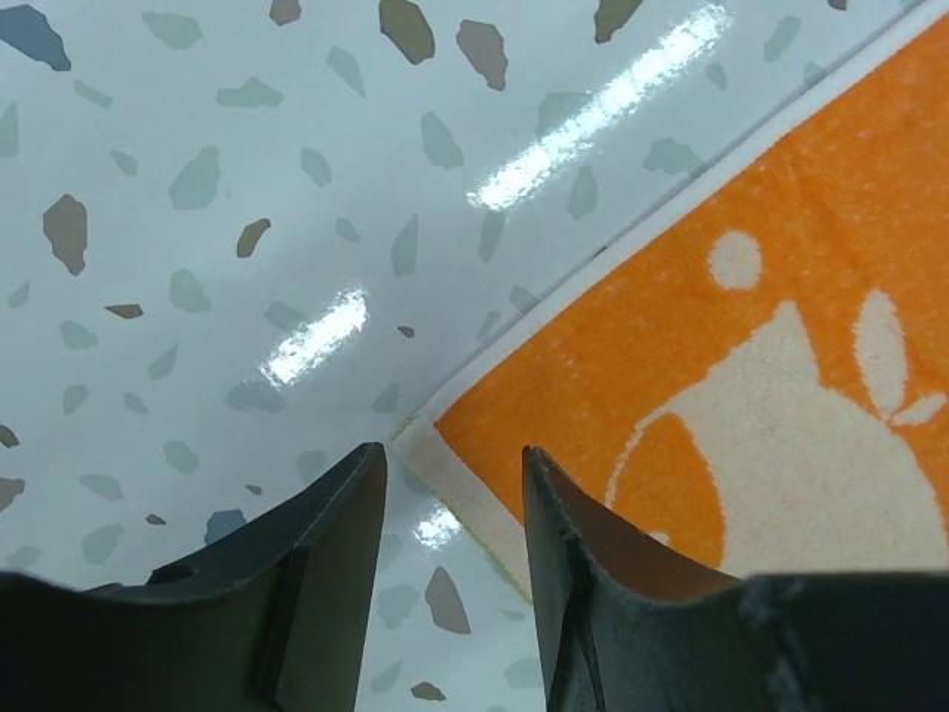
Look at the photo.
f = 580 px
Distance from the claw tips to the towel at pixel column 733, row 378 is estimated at 0.100 metres.
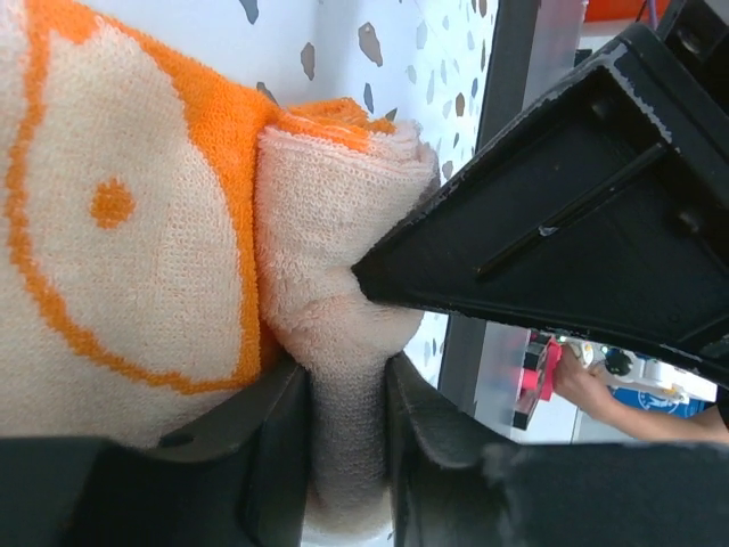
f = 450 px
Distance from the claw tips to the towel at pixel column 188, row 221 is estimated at 0.072 metres.
